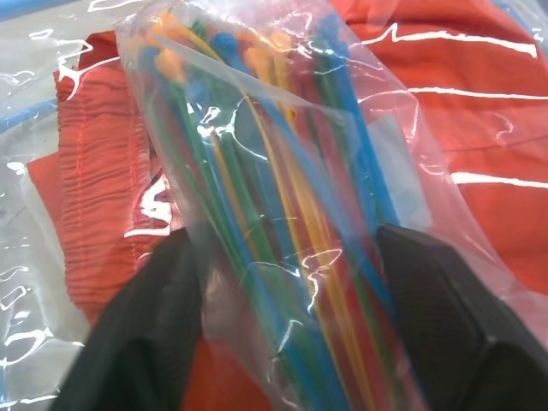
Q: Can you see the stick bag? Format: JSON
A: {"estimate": true}
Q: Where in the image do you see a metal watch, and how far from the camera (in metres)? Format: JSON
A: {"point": null, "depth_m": null}
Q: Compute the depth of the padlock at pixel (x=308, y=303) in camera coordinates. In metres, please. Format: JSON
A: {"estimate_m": null}
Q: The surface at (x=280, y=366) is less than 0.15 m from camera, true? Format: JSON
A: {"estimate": true}
